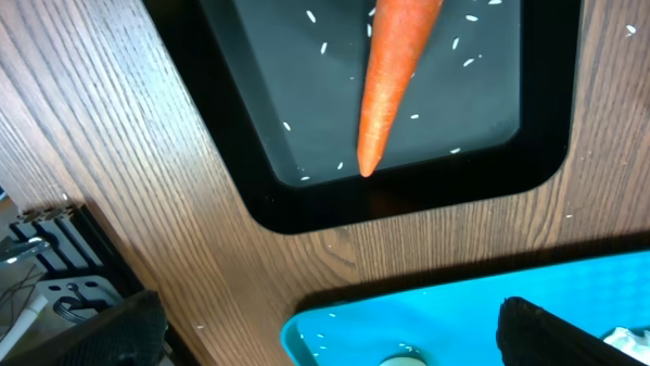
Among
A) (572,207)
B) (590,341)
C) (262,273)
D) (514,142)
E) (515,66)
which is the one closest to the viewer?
(590,341)

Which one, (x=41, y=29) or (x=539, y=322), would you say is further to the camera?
(x=41, y=29)

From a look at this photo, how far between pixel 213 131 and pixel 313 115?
0.208ft

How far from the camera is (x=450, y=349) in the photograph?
13.86 inches

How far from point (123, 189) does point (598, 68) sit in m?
0.33

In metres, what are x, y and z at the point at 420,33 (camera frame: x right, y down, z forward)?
(0.046, -0.072, 0.169)

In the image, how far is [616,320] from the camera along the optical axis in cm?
31.3

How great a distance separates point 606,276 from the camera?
0.28 metres

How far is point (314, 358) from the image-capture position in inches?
14.78

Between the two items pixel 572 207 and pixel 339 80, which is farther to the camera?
pixel 572 207

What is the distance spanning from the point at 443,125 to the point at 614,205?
14.9 cm

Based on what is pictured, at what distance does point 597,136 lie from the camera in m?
0.22

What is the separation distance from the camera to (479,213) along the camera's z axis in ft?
0.86

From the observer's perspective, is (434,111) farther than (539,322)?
Yes

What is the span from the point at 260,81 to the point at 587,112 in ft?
0.67

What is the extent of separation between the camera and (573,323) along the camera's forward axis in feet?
1.04

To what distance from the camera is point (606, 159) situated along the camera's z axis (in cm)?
23.0

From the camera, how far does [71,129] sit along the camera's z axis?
0.808 ft

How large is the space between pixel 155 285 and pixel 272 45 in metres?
0.25

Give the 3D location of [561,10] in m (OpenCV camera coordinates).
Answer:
(0.108, -0.079, 0.158)

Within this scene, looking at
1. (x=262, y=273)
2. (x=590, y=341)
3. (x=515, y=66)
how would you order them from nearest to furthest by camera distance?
(x=590, y=341), (x=515, y=66), (x=262, y=273)

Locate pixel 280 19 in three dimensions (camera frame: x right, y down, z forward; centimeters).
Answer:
(-2.4, -9.0, 19.4)

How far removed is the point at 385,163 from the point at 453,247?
3.90 inches
